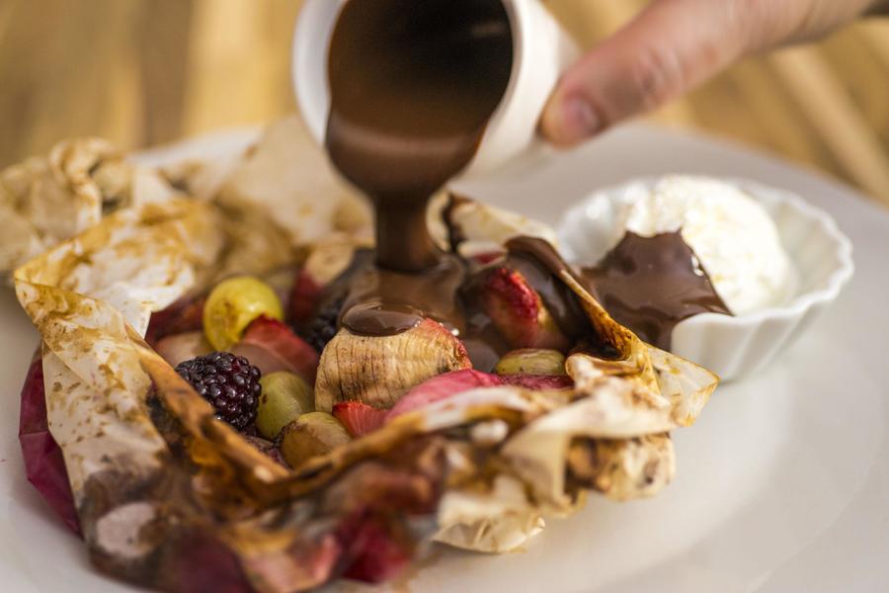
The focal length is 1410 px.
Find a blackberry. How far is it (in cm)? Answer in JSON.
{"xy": [225, 385], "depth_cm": 34.6}
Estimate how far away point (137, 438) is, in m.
0.326
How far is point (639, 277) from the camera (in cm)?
38.9
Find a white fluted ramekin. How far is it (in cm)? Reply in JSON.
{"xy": [754, 327], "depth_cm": 38.6}
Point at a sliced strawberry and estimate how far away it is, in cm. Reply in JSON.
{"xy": [444, 389], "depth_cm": 32.8}
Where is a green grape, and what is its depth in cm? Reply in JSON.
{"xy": [237, 309], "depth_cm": 38.8}
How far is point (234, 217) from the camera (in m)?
0.451
